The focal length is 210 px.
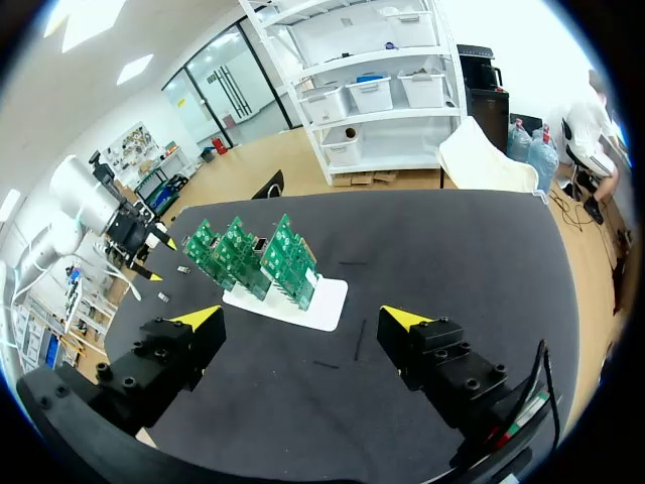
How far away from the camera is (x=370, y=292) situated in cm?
28.2

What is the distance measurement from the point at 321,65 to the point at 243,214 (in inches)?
44.70

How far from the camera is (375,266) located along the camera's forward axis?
1.007ft

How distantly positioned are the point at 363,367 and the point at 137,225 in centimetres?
48.2

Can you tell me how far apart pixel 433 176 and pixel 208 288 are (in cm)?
165.6

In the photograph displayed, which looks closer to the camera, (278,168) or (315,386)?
(315,386)

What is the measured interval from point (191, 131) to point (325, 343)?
5.199 m

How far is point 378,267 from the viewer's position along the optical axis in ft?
0.997

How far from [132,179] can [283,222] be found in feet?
13.631

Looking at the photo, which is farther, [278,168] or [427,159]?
[278,168]

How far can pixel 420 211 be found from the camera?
1.117ft

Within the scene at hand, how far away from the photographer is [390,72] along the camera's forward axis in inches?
47.53

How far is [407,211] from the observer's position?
0.352 m

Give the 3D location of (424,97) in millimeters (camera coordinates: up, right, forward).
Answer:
(841, 706, 952)

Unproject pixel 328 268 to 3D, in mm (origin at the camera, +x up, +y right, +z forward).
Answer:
(-54, 31, 338)

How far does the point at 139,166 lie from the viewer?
285.7 cm

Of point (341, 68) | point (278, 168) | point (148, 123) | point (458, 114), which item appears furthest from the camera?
point (148, 123)

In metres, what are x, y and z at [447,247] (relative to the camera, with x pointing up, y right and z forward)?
(-0.019, 0.211, 0.274)

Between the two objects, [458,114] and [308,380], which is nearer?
[308,380]

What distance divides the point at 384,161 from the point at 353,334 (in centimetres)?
150.0

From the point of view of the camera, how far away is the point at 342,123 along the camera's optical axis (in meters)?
1.295

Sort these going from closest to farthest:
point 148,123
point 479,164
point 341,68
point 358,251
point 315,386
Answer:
point 315,386, point 358,251, point 479,164, point 341,68, point 148,123

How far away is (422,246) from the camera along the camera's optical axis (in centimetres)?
29.6
